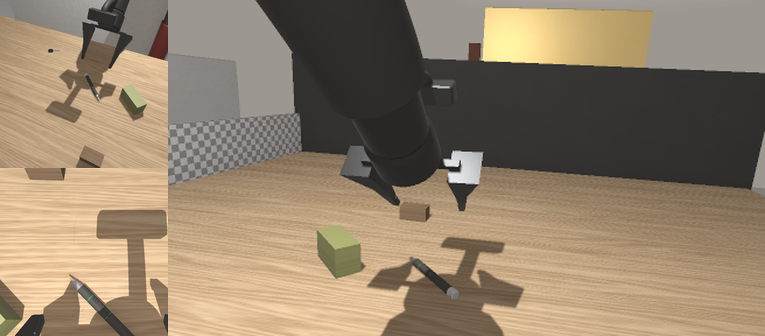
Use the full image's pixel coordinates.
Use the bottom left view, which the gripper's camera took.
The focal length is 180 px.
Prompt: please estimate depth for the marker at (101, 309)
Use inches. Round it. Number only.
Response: 8

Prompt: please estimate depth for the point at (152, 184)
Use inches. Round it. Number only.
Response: 11

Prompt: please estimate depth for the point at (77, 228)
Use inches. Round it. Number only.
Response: 10

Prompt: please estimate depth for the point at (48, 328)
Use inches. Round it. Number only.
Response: 8

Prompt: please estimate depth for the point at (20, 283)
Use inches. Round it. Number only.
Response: 9

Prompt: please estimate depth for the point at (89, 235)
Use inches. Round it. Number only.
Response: 10

